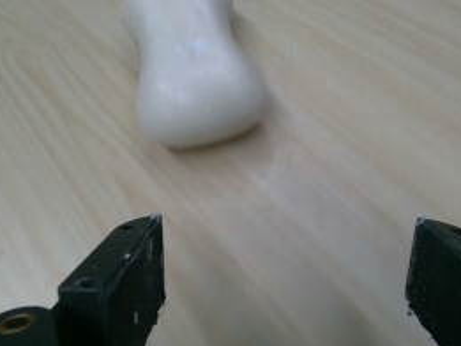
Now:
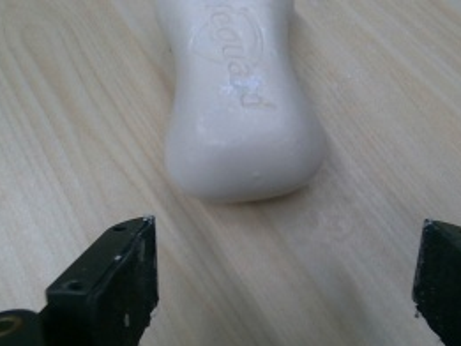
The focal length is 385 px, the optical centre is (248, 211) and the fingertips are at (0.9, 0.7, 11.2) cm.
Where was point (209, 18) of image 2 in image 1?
[162, 8]
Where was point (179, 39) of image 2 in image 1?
[140, 28]
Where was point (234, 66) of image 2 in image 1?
[184, 36]
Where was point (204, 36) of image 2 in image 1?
[159, 20]
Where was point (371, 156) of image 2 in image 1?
[315, 106]
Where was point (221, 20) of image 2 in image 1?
[172, 8]
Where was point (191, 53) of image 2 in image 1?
[150, 34]
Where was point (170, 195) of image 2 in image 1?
[146, 155]
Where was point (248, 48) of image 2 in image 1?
[194, 23]
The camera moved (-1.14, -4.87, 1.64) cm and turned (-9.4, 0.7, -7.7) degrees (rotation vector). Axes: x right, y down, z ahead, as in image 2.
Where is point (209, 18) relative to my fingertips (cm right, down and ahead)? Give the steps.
In image 1: (162, 8)
Lens distortion: small
With the camera's turn undone = (162, 8) rotated by (9.4, -0.7, 7.7) degrees = (183, -94)
Parallax in y = -94 - 18 = -112 px
Pixels from centre = -94 - 211 = -305 px
Depth = (focal length * move down - pixels from centre * move ahead) / parallax = (385 * (-4.87) - (-305) * 1.64) / (-112) = (-1874.95 - (-500.2)) / (-112) = -1374.75 / (-112) = 12.3 cm
Right of the camera = (x - centre x) * depth / focal length = (209 - 248) * 12.3 / 385 = -1.2 cm
Down from the camera = (y - centre y) * depth / focal length = (18 - 211) * 12.3 / 385 = -6.2 cm
Offset = (right, down, depth) - fingertips = (-1.2, -6.2, 12.3) - (0.9, 0.7, 11.2) = (-2.1, -6.9, 1.1) cm
Would closing now pinch that exact spot? no
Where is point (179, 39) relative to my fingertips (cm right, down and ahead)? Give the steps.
In image 1: (140, 28)
Lens distortion: small
With the camera's turn undone = (140, 28) rotated by (9.4, -0.7, 7.7) degrees = (156, -73)
Parallax in y = -73 - 39 = -112 px
Pixels from centre = -73 - 211 = -284 px
Depth = (focal length * move down - pixels from centre * move ahead) / parallax = (385 * (-4.87) - (-284) * 1.64) / (-112) = (-1874.95 - (-465.76)) / (-112) = -1409.19 / (-112) = 12.6 cm
Right of the camera = (x - centre x) * depth / focal length = (179 - 248) * 12.6 / 385 = -2.3 cm
Down from the camera = (y - centre y) * depth / focal length = (39 - 211) * 12.6 / 385 = -5.6 cm
Offset = (right, down, depth) - fingertips = (-2.3, -5.6, 12.6) - (0.9, 0.7, 11.2) = (-3.2, -6.3, 1.4) cm
Would closing now pinch that exact spot? no
